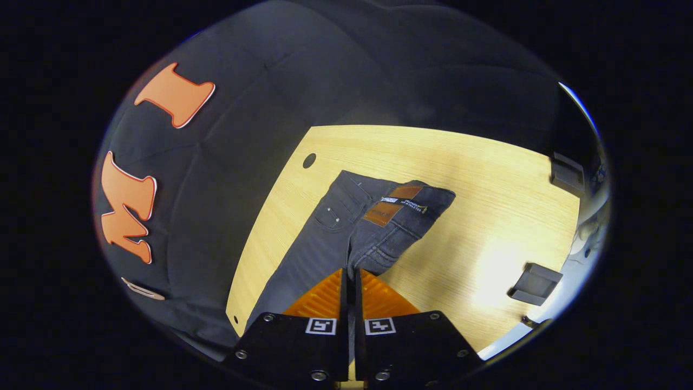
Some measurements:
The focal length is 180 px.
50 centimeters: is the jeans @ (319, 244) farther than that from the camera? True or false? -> false
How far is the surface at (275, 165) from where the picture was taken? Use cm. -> 55 centimeters
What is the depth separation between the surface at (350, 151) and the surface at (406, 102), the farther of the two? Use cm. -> 16 centimeters
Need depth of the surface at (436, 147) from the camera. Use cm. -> 25 centimeters
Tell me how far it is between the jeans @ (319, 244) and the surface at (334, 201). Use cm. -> 10 centimeters
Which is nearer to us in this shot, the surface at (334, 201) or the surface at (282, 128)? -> the surface at (334, 201)
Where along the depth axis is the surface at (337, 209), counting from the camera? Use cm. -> 33 centimeters
